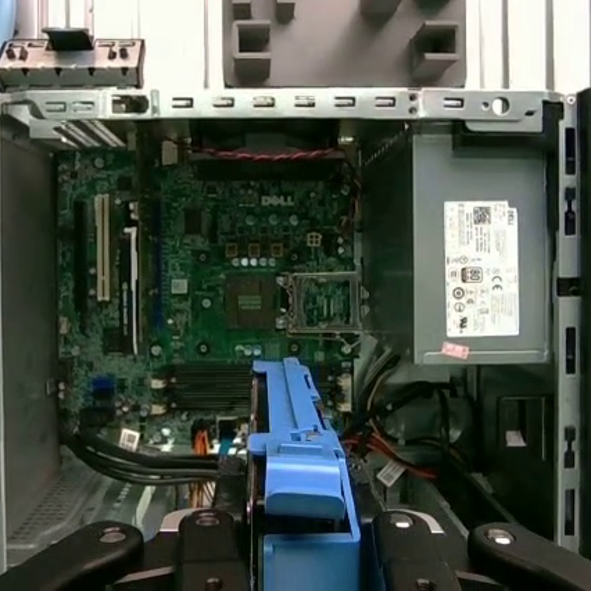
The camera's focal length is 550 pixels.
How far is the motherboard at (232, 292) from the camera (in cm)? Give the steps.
Real size ~ 24.5 cm
Opposite edges: (59, 295), (360, 291)
Size in pixels = sqrt((360 - 59)**2 + (295 - 291)**2) = 301 px
Distance from the camera = focal length * real size / size in pixels = 550 * 24.5 / 301 = 44.8 cm
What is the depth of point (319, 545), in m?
0.116
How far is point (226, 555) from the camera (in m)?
0.097
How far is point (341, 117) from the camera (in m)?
0.298
